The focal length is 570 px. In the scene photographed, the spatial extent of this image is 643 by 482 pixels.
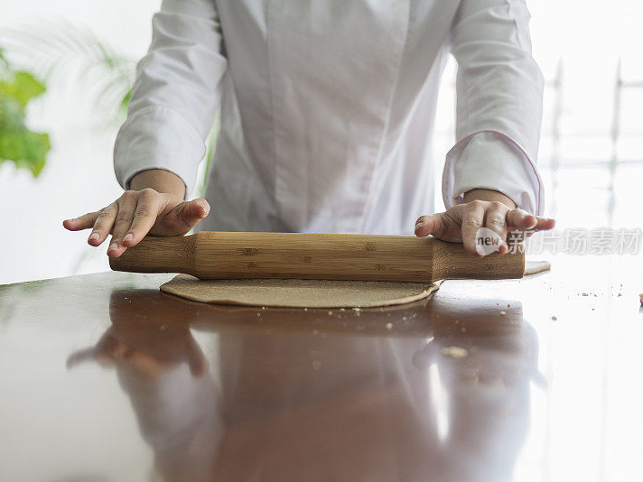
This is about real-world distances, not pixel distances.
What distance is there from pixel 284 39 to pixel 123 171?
1.23ft

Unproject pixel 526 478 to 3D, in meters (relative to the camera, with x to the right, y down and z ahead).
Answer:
(0.08, 0.09, 0.21)

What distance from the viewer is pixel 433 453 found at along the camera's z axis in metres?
0.23

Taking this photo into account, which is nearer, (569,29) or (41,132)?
(41,132)

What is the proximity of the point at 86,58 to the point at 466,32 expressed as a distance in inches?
89.7

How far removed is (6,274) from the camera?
7.94ft

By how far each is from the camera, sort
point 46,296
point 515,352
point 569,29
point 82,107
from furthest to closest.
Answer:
point 569,29 → point 82,107 → point 46,296 → point 515,352

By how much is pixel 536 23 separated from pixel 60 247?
3.40m

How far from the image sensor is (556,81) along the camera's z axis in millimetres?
4170

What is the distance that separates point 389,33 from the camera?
103 cm

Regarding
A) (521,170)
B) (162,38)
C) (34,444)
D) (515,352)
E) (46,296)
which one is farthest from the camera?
(162,38)

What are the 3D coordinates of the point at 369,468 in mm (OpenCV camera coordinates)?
(18, 86, 218)

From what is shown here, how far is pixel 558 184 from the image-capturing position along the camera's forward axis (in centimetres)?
443

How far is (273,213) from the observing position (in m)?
1.17

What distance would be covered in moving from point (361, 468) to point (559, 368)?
0.20 metres

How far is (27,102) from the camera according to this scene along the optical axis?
2.08m

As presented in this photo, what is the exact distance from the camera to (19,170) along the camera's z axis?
236cm

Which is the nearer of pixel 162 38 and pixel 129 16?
pixel 162 38

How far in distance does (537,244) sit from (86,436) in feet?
2.27

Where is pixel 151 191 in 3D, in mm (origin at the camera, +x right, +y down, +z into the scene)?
(-229, -66, 769)

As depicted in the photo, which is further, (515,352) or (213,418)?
(515,352)

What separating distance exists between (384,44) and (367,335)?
0.72 metres

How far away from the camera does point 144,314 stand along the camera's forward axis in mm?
555
